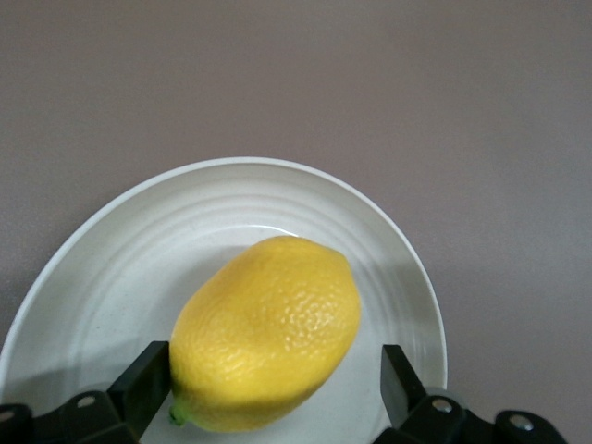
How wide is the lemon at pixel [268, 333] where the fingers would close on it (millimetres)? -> 56 mm.
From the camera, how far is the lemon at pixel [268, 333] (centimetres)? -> 12.0 cm.
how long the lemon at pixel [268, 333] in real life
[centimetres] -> 9.1 cm.
